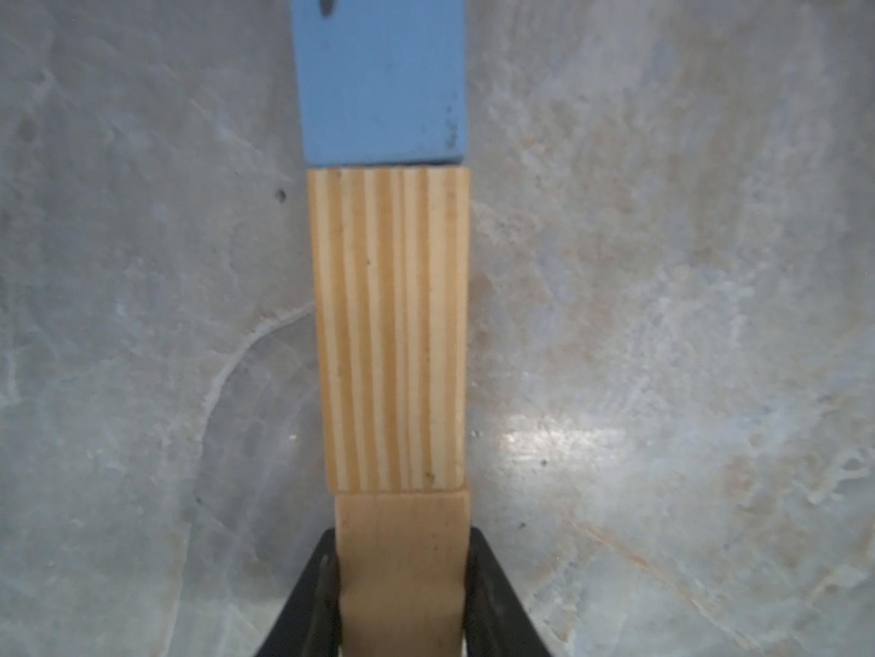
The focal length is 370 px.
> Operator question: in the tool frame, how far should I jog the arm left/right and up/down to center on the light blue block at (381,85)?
0.4cm to the left and 9.5cm up
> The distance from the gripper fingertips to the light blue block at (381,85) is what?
9.5cm
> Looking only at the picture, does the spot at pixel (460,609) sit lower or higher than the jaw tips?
lower
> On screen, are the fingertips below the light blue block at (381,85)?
yes
